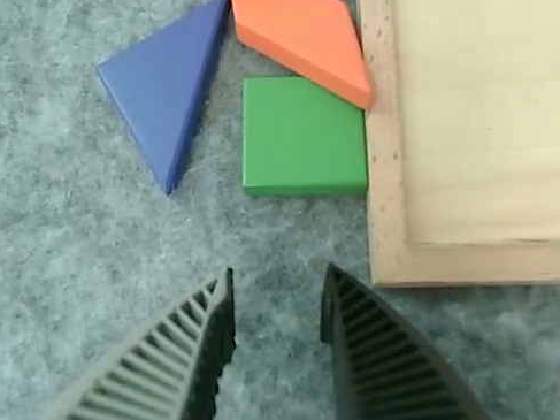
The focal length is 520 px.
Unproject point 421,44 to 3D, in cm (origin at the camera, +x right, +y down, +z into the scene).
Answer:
(4.1, -4.8, 15.3)

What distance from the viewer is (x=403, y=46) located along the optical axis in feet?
0.503

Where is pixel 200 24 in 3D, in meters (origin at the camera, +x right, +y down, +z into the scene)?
(-0.023, -0.055, 0.155)

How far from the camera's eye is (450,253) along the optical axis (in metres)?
0.136

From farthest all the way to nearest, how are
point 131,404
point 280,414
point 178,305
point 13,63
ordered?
point 13,63 → point 280,414 → point 178,305 → point 131,404

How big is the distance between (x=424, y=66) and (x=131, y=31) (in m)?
0.090

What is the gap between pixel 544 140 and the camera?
145 millimetres

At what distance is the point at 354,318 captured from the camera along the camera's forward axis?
0.361 ft

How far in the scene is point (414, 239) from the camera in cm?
14.1

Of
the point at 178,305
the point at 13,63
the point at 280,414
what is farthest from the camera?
the point at 13,63

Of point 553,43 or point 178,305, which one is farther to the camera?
point 553,43

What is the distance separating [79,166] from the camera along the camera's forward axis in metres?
0.154

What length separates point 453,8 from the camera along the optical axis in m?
0.155

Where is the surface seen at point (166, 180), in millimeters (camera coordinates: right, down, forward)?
(-32, -8, 145)

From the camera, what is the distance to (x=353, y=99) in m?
0.144

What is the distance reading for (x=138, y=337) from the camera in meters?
0.102

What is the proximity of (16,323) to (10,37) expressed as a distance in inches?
3.46

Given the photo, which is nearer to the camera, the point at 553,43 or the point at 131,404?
the point at 131,404

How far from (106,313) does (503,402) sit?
108 millimetres

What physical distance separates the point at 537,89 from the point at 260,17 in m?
0.081

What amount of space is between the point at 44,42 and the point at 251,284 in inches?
3.91

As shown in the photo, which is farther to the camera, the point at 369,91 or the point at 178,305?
the point at 369,91

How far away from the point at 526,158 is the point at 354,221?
50 millimetres
